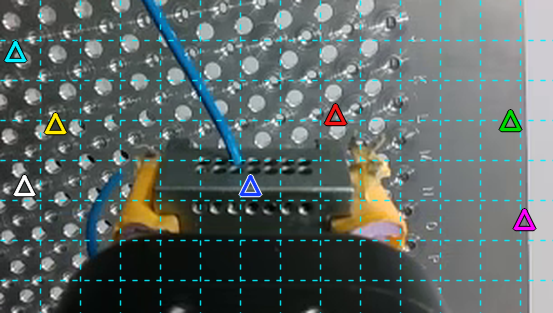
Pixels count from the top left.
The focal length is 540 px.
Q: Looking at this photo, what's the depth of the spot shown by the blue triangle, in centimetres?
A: about 11.9 cm
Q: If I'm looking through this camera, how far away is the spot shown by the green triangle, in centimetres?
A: about 28.0 cm
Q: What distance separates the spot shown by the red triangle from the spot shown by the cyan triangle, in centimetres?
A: about 17.4 cm
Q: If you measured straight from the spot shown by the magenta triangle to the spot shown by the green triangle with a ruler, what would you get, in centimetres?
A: about 5.6 cm
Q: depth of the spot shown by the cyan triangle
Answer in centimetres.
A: about 28.4 cm
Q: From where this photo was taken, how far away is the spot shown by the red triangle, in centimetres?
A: about 28.5 cm
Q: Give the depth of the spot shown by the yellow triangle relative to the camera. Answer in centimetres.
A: about 29.5 cm
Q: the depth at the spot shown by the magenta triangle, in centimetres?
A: about 29.7 cm
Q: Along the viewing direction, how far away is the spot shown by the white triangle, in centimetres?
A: about 30.9 cm
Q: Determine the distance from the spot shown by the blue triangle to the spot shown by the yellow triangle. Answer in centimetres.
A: about 21.3 cm
